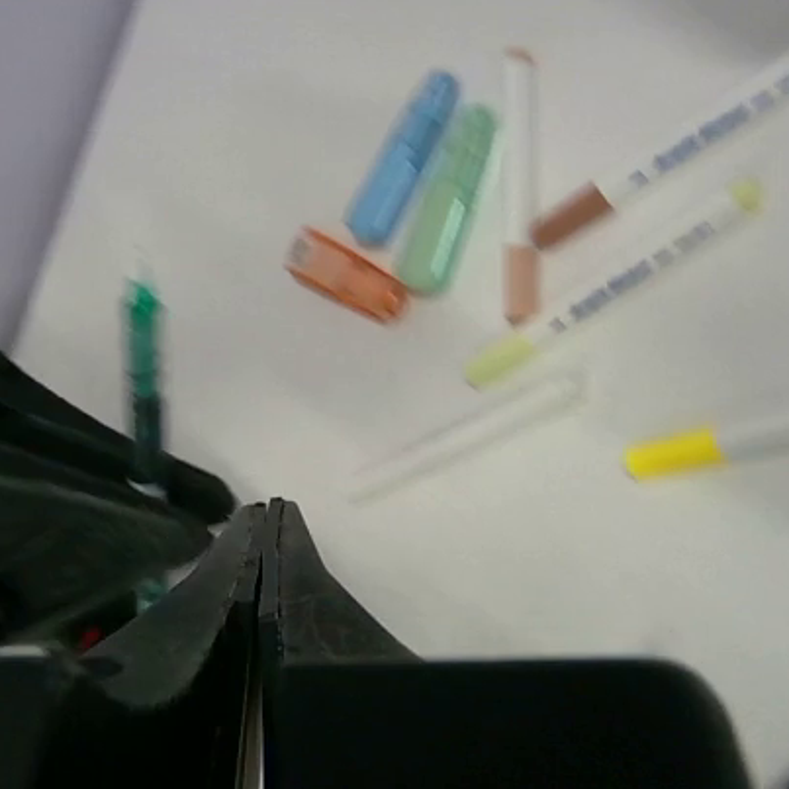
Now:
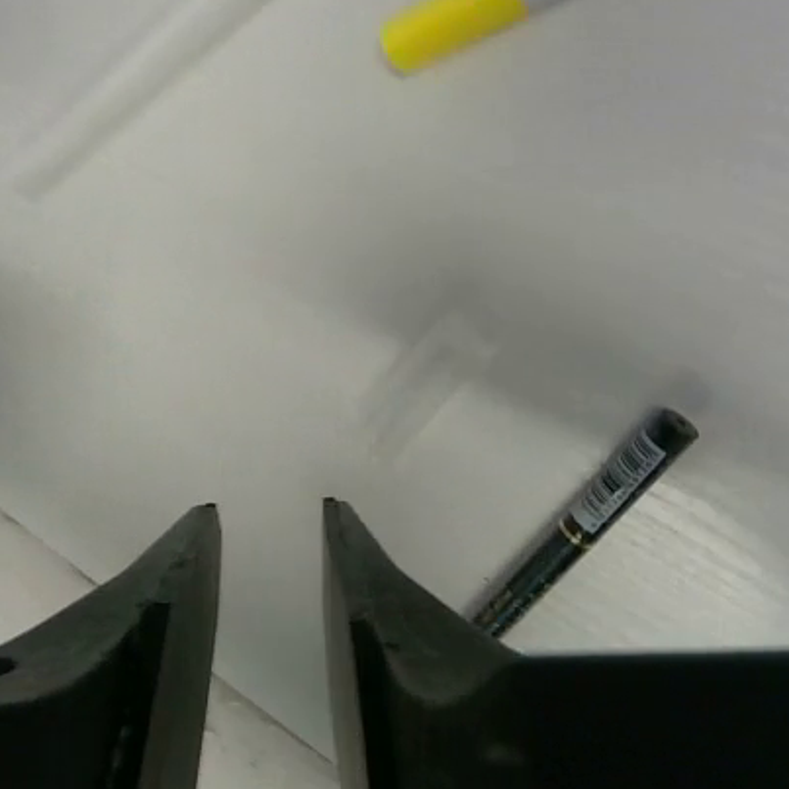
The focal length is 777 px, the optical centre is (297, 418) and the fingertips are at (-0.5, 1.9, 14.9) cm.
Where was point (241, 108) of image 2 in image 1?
[518, 479]
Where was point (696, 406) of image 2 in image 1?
out of view
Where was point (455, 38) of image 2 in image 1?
[674, 467]
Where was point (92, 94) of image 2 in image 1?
[416, 450]
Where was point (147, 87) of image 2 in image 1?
[457, 454]
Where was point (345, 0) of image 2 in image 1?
[602, 428]
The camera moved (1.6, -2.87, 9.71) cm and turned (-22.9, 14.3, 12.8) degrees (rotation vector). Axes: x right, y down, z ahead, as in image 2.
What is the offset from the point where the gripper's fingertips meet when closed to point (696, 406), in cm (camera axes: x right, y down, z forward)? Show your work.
Match in image 1: out of view, so can't triangulate
Depth by eye ≈ 16.8 cm
Right of the camera = (x - centre x) × depth / focal length = (696 - 297) × 16.8 / 777 = 8.6 cm
Down from the camera = (y - centre y) × depth / focal length = (406 - 418) × 16.8 / 777 = -0.3 cm
From the fingertips = (right, down, depth) - fingertips = (8.6, -0.3, 16.8) - (-0.5, 1.9, 14.9) = (9.1, -2.2, 1.9) cm
Is that point where the fingertips would close? no
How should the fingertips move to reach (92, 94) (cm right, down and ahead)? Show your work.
Match in image 1: (416, 450)
Lens distortion: small
With the camera's turn undone = (416, 450) rotated by (22.9, -14.3, -12.8) degrees = (189, 122)
Disparity in x = 189 - 92 = 97 px
Pixels from centre = 189 - 297 = -108 px
Depth = (focal length × move right - pixels from centre × move ahead) / disparity = (777 × 1.6 - (-108) × 9.71) / 97 = (1243.2 - (-1048.68)) / 97 = 2291.88 / 97 = 23.6 cm
Right of the camera = (x - centre x) × depth / focal length = (92 - 297) × 23.6 / 777 = -6.2 cm
Down from the camera = (y - centre y) × depth / focal length = (94 - 418) × 23.6 / 777 = -9.8 cm
From the fingertips = (right, down, depth) - fingertips = (-6.2, -9.8, 23.6) - (-0.5, 1.9, 14.9) = (-5.7, -11.7, 8.7) cm
Is that point where the fingertips would close? no
